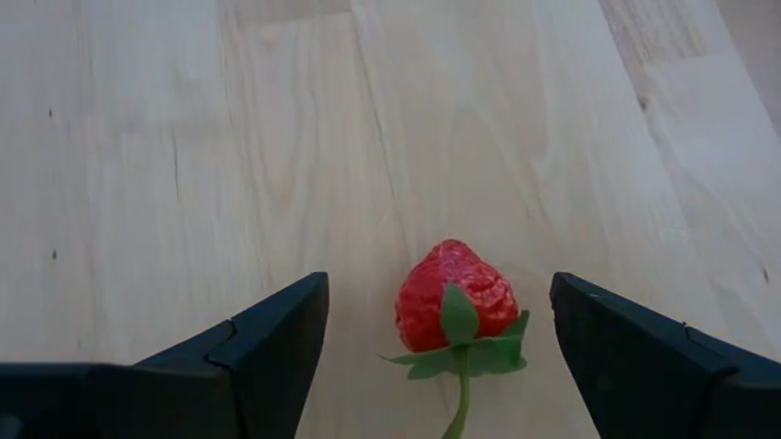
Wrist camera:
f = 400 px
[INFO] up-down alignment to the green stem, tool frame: down by 1 centimetre
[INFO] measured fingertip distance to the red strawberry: 1 centimetre
